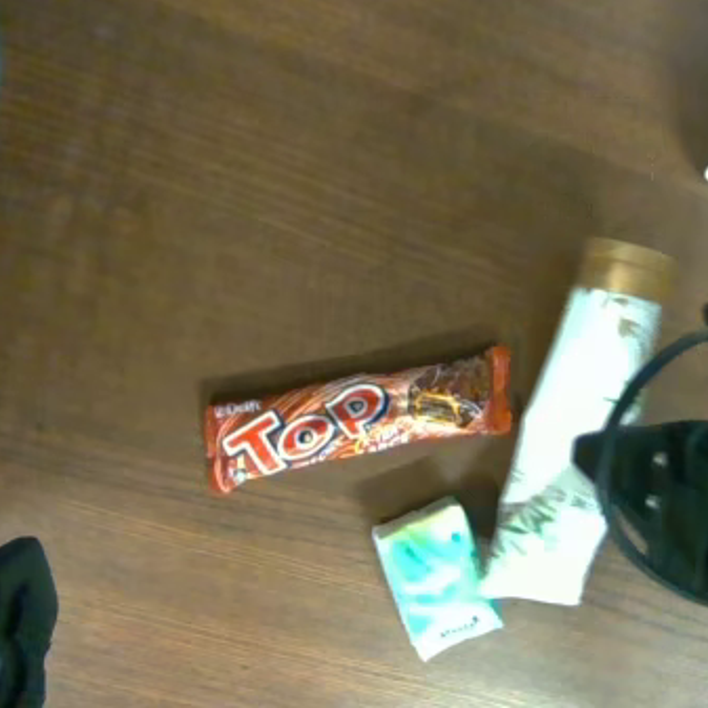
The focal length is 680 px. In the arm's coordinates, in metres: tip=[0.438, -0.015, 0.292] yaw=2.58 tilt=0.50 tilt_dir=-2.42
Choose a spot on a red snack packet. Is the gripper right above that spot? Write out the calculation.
Red snack packet: at (347, 417)
Where the gripper would land: (314, 404)
Offset right in the image ≈ 0.019 m
Offset up in the image ≈ -0.007 m
Image right, in the arm's axes = (cos(yaw), sin(yaw)) = (cos(2.58), sin(2.58)) = (-0.846, 0.533)
Image up, in the arm's axes = (-sin(yaw), cos(yaw)) = (-0.533, -0.846)
Move = offset right × image right + offset up × image up = 0.019 × (-0.846, 0.533) + (-0.007) × (-0.533, -0.846) = (-0.012, 0.016) m
New position = tip + move = (0.438, -0.015) + (-0.012, 0.016) = (0.426, 0.001) m
Length of the move = √((-0.012)² + 0.016²) = 0.02000 m
Lined up (within 0.02 m)? 0.02000 ≥ 0.02, so no
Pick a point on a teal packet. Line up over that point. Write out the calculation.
Teal packet: at (423, 540)
Where the gripper would land: (314, 404)
Offset right in the image ≈ 0.062 m
Offset up in the image ≈ -0.078 m
Image right, in the arm's axes = (cos(yaw), sin(yaw)) = (cos(2.58), sin(2.58)) = (-0.846, 0.533)
Image up, in the arm's axes = (-sin(yaw), cos(yaw)) = (-0.533, -0.846)
Move = offset right × image right + offset up × image up = 0.062 × (-0.846, 0.533) + (-0.078) × (-0.533, -0.846) = (-0.011, 0.099) m
New position = tip + move = (0.438, -0.015) + (-0.011, 0.099) = (0.427, 0.084) m
Length of the move = √((-0.011)² + 0.099²) = 0.100 m
Lined up already (within 0.02 m)? 0.100 ≥ 0.02, so no
